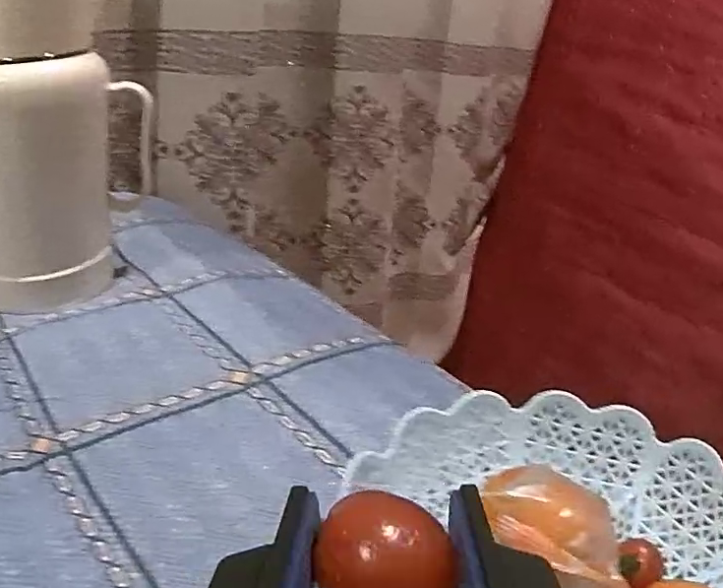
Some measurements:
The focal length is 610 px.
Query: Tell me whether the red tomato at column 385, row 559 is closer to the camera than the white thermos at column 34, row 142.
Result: Yes.
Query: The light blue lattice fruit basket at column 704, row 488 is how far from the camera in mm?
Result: Approx. 259 mm.
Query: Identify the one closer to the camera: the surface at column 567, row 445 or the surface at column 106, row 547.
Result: The surface at column 106, row 547.
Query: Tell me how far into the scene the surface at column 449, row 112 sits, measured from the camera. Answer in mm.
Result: Approx. 954 mm.
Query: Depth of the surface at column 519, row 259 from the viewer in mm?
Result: Approx. 1140 mm.
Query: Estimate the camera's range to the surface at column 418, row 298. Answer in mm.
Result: Approx. 1084 mm.
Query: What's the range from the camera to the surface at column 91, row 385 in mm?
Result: Approx. 335 mm.
